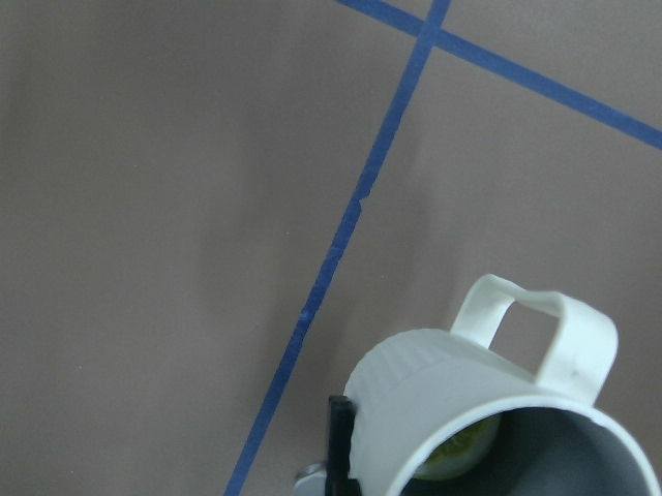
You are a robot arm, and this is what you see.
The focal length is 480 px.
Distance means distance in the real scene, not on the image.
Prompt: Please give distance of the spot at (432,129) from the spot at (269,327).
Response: 15.9 cm

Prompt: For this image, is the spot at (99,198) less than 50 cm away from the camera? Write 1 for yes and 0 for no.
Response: 1

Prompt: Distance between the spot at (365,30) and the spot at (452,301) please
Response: 17.3 cm

